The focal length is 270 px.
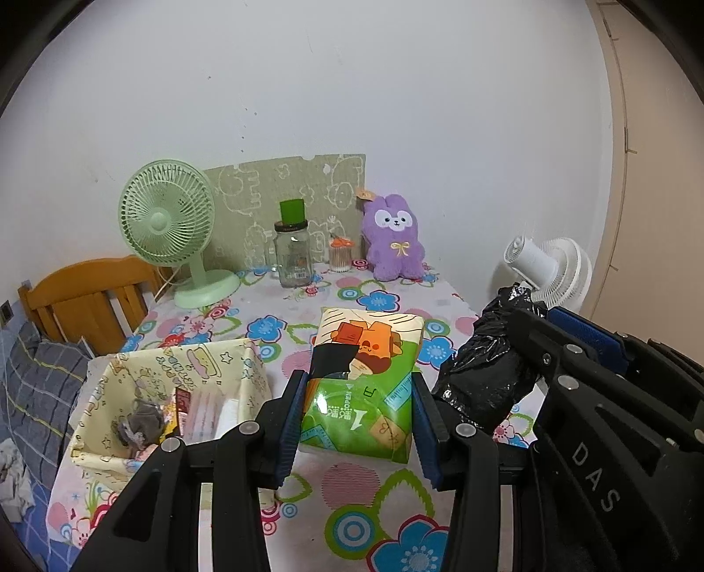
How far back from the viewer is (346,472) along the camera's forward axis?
0.764ft

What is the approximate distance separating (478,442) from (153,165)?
54.9cm

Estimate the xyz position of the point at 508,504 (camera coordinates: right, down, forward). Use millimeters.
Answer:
(150, 191, 179)

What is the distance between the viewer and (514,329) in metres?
0.11

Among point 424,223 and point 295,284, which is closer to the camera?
point 295,284

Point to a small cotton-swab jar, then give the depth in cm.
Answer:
(341, 255), 62.2 cm

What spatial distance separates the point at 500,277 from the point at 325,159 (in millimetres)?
668

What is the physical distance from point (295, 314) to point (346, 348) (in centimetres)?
38.3

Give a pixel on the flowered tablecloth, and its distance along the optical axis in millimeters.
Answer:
(352, 484), 221 millimeters

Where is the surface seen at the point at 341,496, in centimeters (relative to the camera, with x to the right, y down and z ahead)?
(-1.2, 17.7, 21.0)

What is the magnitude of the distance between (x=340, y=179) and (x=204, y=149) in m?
0.35

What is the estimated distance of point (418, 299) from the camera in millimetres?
519

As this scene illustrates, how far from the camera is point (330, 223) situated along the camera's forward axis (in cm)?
66.0

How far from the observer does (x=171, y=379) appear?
250 millimetres

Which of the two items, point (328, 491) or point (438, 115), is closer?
point (328, 491)

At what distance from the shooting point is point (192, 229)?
1.337 ft

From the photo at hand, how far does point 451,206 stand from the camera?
682 millimetres

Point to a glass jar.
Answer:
(293, 255)

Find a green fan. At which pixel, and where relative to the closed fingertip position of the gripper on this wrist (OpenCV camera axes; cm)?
[170, 229], offset (-32.7, -17.3, 25.4)

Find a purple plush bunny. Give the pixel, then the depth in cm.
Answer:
[394, 238], 57.6 cm

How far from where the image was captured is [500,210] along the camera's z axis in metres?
0.71

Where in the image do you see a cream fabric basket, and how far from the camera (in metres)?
[132,383], 0.238 metres

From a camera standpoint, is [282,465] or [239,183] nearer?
[282,465]
